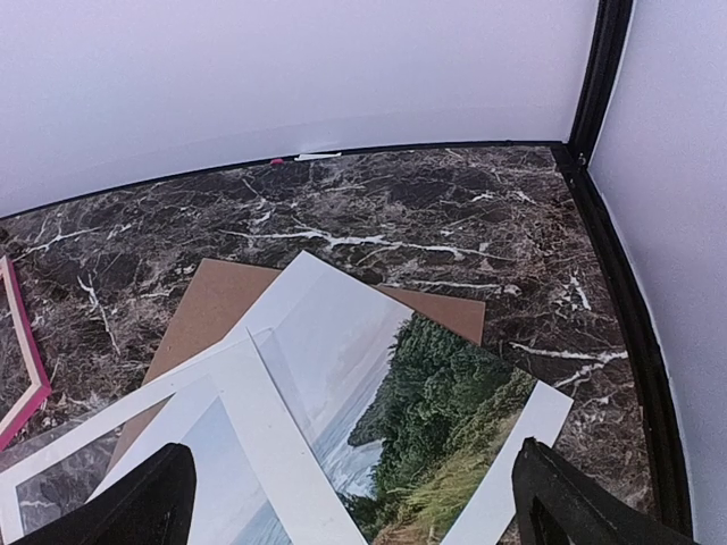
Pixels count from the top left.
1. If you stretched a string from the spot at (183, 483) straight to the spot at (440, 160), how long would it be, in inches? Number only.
17.7
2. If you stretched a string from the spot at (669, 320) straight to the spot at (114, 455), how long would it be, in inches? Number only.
22.4
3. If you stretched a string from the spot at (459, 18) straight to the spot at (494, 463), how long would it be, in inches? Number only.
17.4
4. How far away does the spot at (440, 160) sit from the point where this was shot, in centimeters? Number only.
46.2
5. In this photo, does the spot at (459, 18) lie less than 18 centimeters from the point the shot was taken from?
no
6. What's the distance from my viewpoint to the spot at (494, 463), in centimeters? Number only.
26.0
